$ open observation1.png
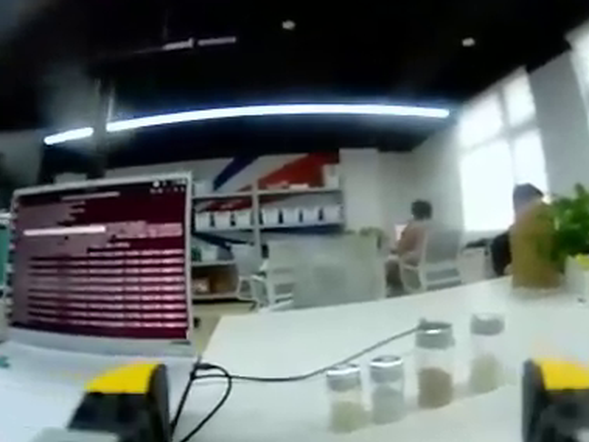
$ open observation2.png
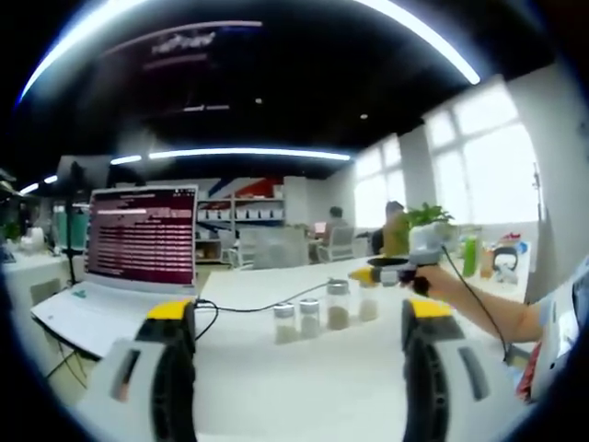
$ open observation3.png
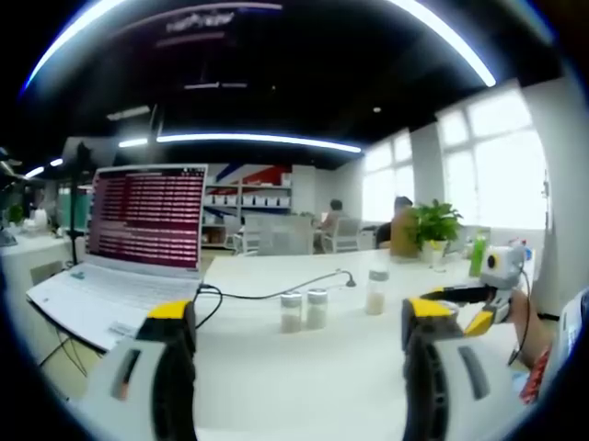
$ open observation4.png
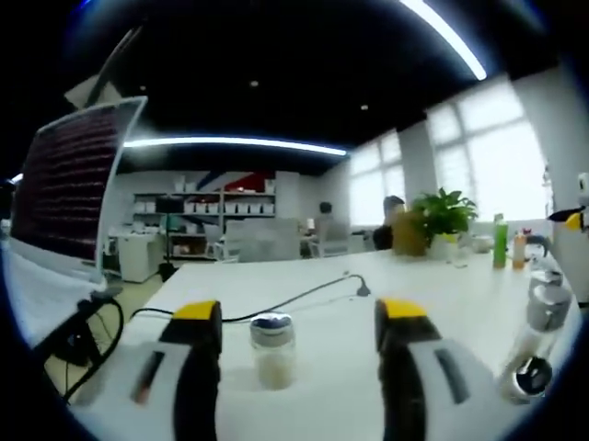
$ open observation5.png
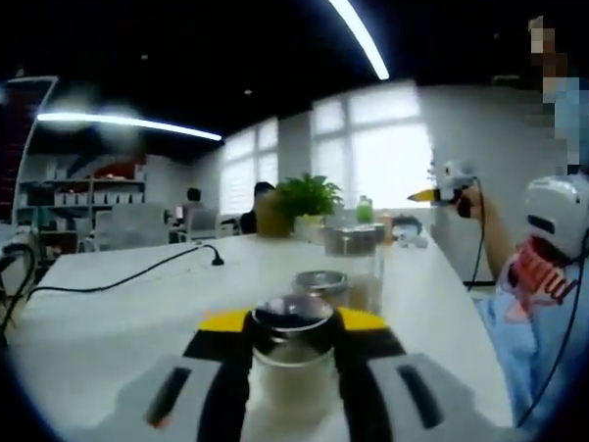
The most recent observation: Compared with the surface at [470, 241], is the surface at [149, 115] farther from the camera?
yes
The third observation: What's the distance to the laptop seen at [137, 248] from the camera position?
30 centimeters
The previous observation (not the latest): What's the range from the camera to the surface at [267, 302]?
42 centimeters
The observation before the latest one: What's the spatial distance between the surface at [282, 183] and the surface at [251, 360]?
526 centimeters
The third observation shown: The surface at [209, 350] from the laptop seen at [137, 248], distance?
25 centimeters
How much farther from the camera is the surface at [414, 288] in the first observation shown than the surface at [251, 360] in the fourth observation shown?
261 centimeters
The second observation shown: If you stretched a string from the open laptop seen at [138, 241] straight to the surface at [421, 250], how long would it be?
58 centimeters
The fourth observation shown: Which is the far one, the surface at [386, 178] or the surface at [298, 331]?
the surface at [386, 178]
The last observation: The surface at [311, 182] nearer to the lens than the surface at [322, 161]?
yes
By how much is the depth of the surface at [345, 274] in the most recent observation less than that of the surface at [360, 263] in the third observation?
86 centimeters
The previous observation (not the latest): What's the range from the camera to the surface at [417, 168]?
254 centimeters
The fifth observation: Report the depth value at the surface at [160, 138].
388 centimeters
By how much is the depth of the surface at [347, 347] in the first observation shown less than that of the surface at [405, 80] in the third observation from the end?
95 centimeters
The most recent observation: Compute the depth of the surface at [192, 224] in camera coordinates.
233 centimeters
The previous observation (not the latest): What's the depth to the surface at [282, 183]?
532 centimeters
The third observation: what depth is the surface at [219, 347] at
28 centimeters
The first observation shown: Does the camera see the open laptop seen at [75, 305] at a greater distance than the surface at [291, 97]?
no
